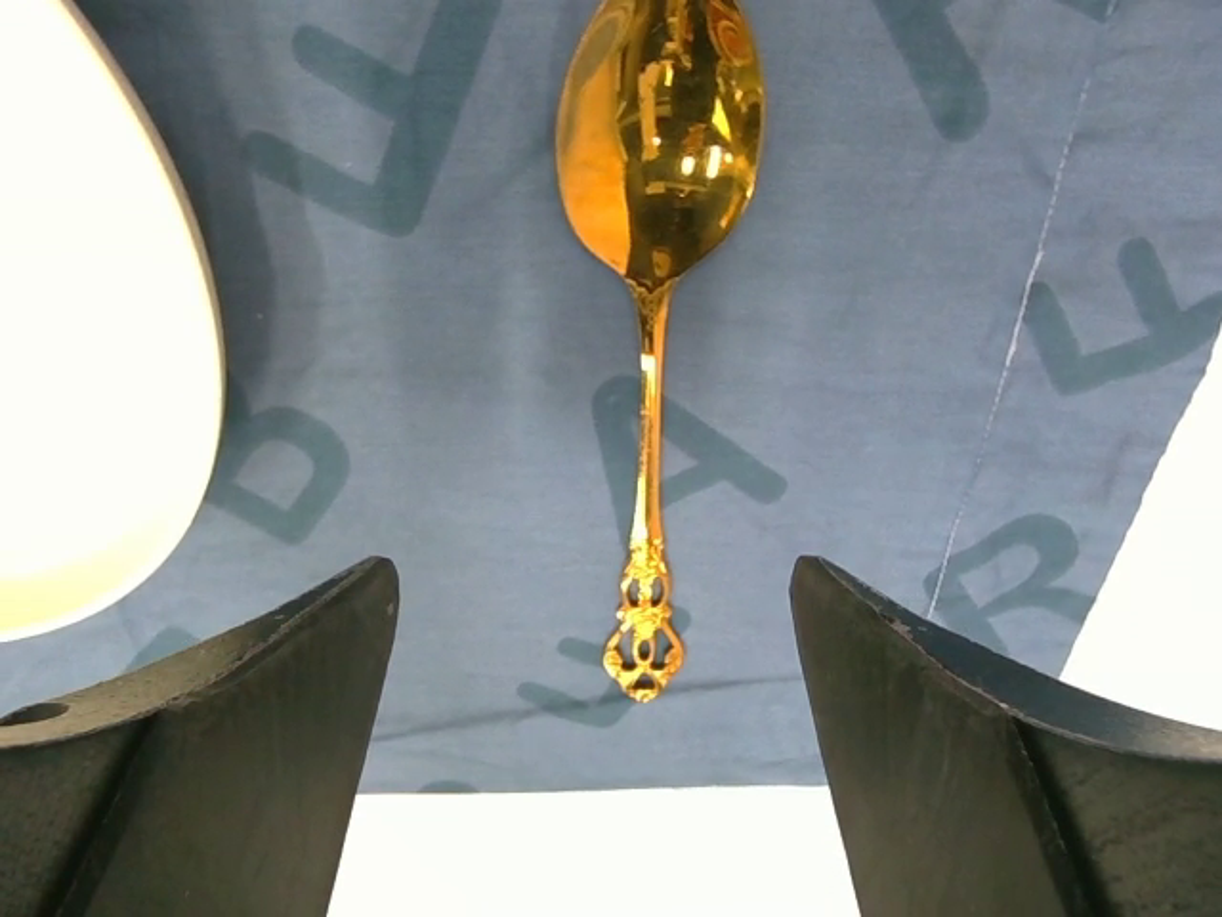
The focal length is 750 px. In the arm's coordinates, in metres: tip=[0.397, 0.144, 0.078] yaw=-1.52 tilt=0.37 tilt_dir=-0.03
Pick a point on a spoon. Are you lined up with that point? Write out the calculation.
Spoon: pixel (659, 125)
Where the gripper would land: (588, 439)
Error right in the image ≈ 0.014 m
Error up in the image ≈ 0.078 m
Image right, in the arm's axes = (cos(yaw), sin(yaw)) = (cos(-1.52), sin(-1.52)) = (0.051, -0.999)
Image up, in the arm's axes = (-sin(yaw), cos(yaw)) = (0.999, 0.051)
Move = error right × image right + error up × image up = 0.014 × (0.051, -0.999) + 0.078 × (0.999, 0.051) = (0.079, -0.010) m
New position = tip + move = (0.397, 0.144) + (0.079, -0.010) = (0.476, 0.134) m
Distance to move = √(0.079² + (-0.010)²) = 0.080 m
Lined up (within 0.02 m)? 0.080 ≥ 0.02, so no
